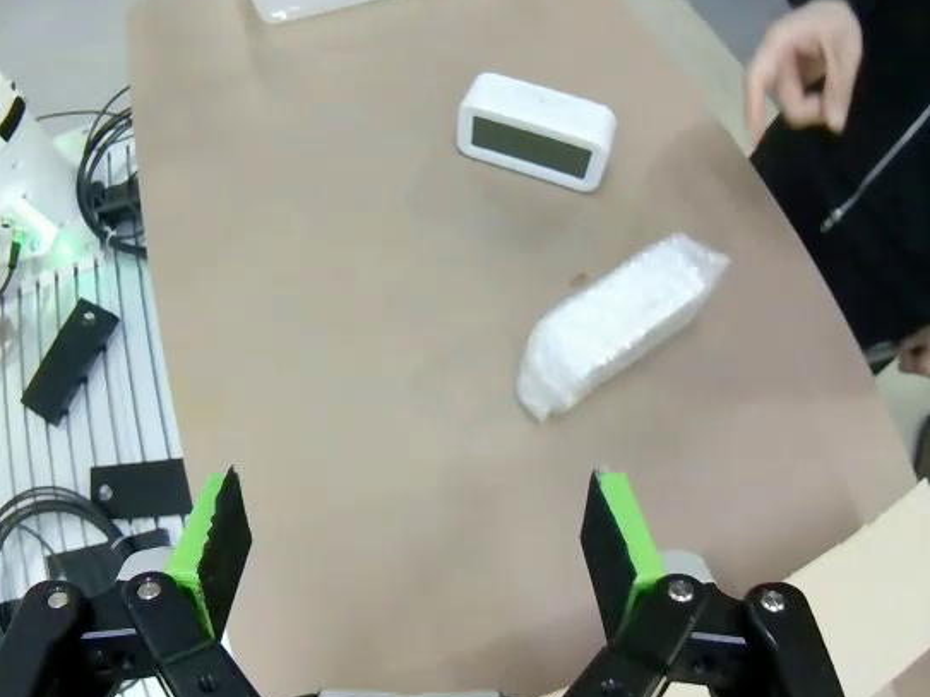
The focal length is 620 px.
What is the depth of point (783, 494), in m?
0.41
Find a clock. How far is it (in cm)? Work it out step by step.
Location: (543, 132)
Opposite edges: (459, 108), (609, 153)
Span in pixels = sqrt((609 - 459)^2 + (153 - 108)^2) = 157 px
Real span: about 13.4 cm
Depth = focal length * real span / span in pixels = 620 * 13.4 / 157 = 52.9 cm
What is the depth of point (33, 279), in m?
0.73
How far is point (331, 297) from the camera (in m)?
0.52
